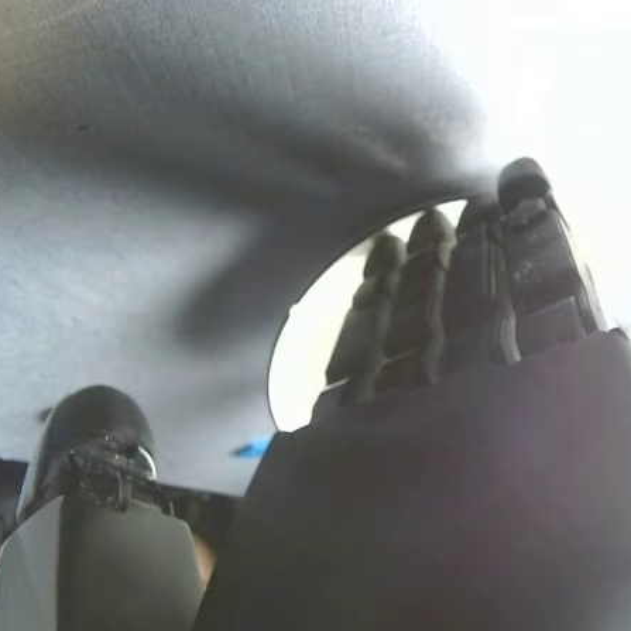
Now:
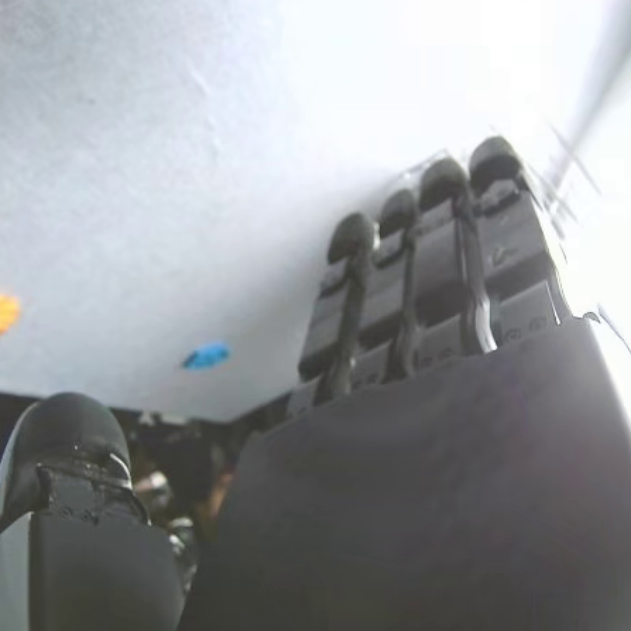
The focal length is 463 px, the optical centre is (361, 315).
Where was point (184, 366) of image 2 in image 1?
[234, 454]
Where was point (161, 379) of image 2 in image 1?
[209, 462]
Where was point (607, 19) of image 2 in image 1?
out of view
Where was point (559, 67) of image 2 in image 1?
out of view
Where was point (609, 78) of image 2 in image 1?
out of view
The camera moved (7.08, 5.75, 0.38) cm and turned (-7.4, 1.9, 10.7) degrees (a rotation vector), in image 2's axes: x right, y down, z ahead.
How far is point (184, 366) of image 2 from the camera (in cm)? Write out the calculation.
Match in image 1: (234, 454)
Lens distortion: small
With the camera's turn undone = (234, 454) rotated by (7.4, -1.9, -10.7) degrees = (244, 414)
Parallax in x = 244 - 184 = 60 px
Pixels from centre = 244 - 361 = -117 px
Depth = (focal length · move right - pixels from centre · move ahead) / parallax = (463 · 7.08 - (-117) · 0.38) / 60 = (3278.04 - (-44.46)) / 60 = 3322.5 / 60 = 55.4 cm
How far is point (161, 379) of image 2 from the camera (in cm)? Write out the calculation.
Match in image 1: (209, 462)
Lens distortion: small
With the camera's turn undone = (209, 462) rotated by (7.4, -1.9, -10.7) degrees = (221, 426)
Parallax in x = 221 - 161 = 60 px
Pixels from centre = 221 - 361 = -140 px
Depth = (focal length · move right - pixels from centre · move ahead) / parallax = (463 · 7.08 - (-140) · 0.38) / 60 = (3278.04 - (-53.2)) / 60 = 3331.24 / 60 = 55.5 cm
